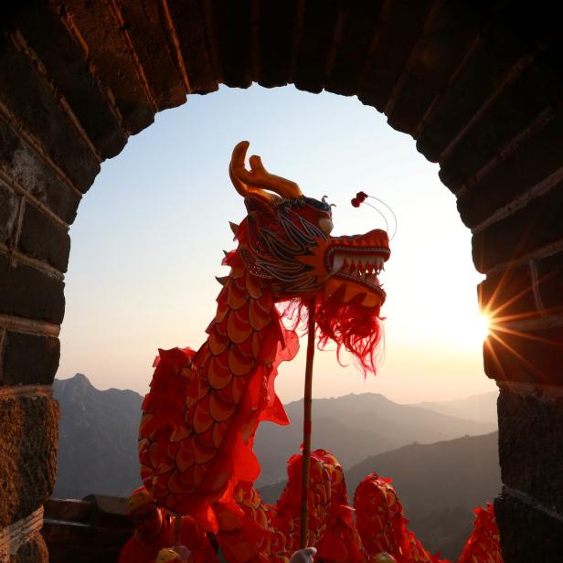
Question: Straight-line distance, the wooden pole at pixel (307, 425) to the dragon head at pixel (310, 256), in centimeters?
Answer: The distance is about 51.8 centimeters.

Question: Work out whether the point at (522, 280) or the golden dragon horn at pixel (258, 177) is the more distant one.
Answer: My answer is the golden dragon horn at pixel (258, 177).

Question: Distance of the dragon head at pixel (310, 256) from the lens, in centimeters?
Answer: Approximately 206.4 centimeters.

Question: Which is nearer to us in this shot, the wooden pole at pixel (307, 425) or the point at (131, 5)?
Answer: Going with the point at (131, 5).

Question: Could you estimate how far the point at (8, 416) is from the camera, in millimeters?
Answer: The point at (8, 416) sits about 1232 millimeters away.

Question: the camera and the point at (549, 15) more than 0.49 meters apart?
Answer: yes

